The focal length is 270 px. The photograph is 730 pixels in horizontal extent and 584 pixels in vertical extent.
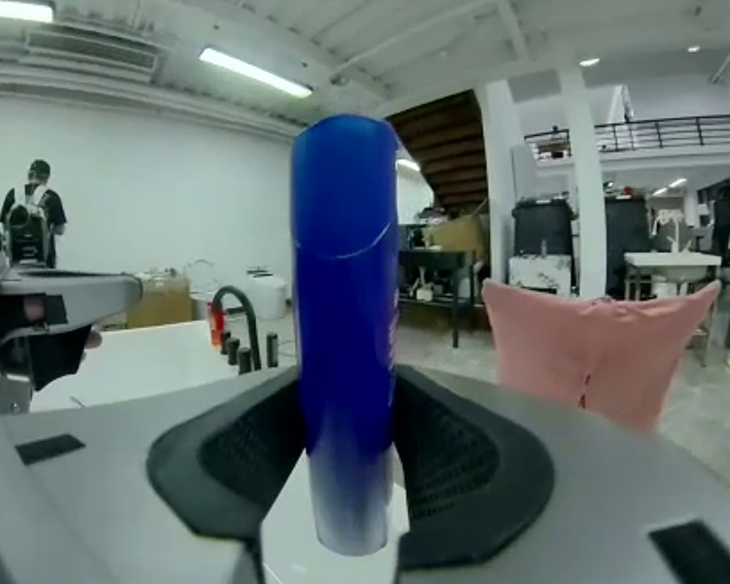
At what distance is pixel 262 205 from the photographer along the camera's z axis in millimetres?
3551

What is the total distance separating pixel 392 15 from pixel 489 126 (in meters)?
1.609

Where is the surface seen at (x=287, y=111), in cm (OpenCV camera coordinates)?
(-115.0, -259.5, 327.3)

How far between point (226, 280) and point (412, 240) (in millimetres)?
2461

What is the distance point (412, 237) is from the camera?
3199mm

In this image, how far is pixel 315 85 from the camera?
256.7 cm

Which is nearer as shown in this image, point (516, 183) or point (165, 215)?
point (165, 215)

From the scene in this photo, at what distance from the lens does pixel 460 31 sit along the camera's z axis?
1704mm

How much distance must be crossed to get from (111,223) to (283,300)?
2.223 meters

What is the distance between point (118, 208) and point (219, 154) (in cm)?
142.3

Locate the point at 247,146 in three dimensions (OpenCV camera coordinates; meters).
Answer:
(-1.659, -1.986, 3.196)

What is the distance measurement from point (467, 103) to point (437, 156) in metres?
1.069

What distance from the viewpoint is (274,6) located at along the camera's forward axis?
1342mm

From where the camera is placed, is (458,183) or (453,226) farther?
(458,183)

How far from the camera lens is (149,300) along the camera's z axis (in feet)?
6.644

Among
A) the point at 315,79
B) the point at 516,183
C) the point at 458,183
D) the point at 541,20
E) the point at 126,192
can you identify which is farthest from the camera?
the point at 458,183

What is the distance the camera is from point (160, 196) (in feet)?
8.203

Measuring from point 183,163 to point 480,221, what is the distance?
3.572 metres

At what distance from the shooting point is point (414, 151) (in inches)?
152.95

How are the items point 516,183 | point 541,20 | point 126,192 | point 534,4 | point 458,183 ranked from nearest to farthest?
point 534,4 < point 541,20 < point 126,192 < point 516,183 < point 458,183

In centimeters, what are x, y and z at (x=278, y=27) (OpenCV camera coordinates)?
(-75.8, -225.0, 156.5)

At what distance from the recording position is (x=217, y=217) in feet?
10.152

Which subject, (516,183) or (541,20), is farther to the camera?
(516,183)
